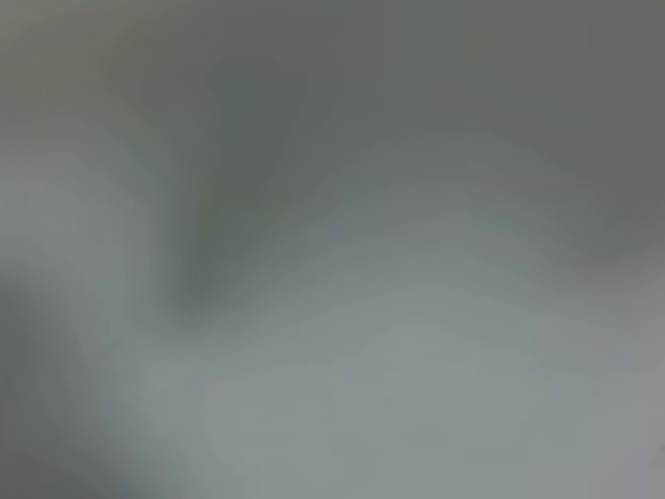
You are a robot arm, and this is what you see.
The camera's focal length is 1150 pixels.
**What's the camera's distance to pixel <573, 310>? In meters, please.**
~0.183 meters

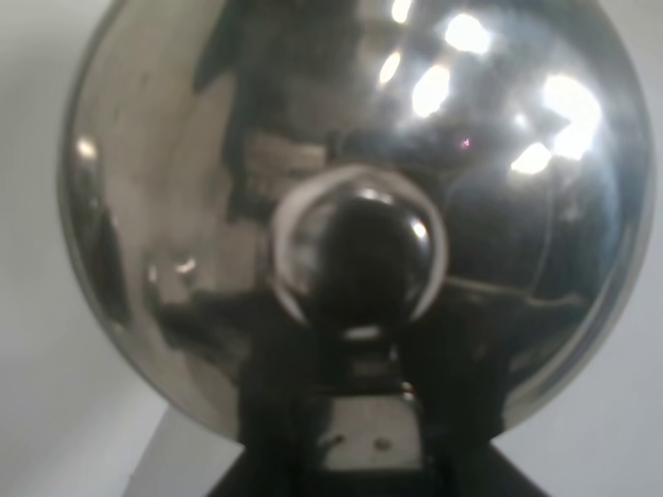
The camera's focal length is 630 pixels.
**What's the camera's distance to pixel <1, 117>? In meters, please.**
~0.168 meters

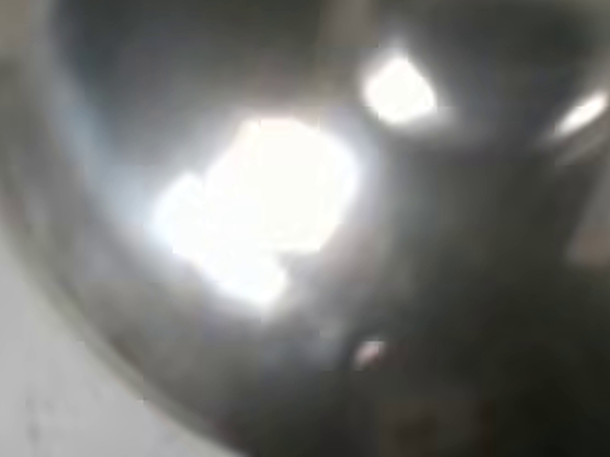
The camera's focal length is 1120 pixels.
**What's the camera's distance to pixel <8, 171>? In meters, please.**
~0.175 meters

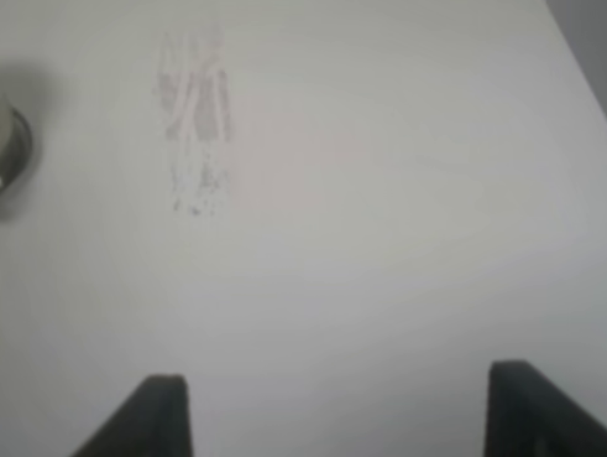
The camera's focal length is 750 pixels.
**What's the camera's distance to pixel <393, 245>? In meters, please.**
~0.438 meters

